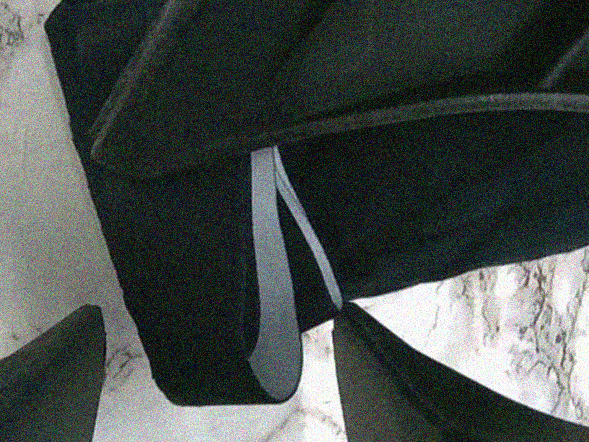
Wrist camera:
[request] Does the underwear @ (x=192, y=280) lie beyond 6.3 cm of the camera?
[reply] yes
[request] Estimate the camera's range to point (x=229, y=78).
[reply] 11.1 cm
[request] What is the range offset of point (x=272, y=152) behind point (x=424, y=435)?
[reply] 5.7 cm
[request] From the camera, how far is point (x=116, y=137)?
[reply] 11.6 cm
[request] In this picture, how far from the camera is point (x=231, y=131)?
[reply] 11.8 cm
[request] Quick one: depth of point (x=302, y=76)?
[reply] 11.2 cm
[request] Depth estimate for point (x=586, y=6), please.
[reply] 10.6 cm
